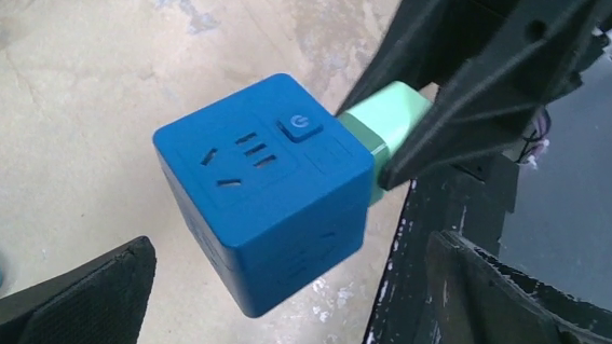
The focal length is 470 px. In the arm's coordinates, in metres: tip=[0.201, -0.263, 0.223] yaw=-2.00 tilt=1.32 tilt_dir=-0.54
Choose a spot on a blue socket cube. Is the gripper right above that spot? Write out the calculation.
Blue socket cube: pixel (266, 164)
Where the gripper would land: (297, 239)
Gap right in the picture: about -0.014 m
Gap up in the picture: about 0.022 m
Picture right, in the arm's axes = (cos(yaw), sin(yaw)) = (cos(-2.00), sin(-2.00)) = (-0.416, -0.909)
Picture up, in the arm's axes = (-sin(yaw), cos(yaw)) = (0.909, -0.416)
Move = gap right * picture right + gap up * picture up = -0.014 * (-0.416, -0.909) + 0.022 * (0.909, -0.416) = (0.026, 0.004) m
New position = tip + move = (0.201, -0.263) + (0.026, 0.004) = (0.227, -0.259) m
Distance to move = sqrt(0.026^2 + 0.004^2) = 0.026 m
Lined up (within 0.02 m)? 0.026 >= 0.02, so no
